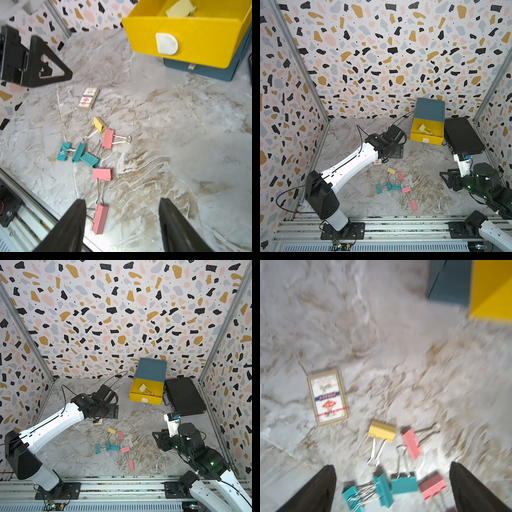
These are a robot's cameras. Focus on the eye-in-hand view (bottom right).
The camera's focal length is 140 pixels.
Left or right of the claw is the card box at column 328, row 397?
left
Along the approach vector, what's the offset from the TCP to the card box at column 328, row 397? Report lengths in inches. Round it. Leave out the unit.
7
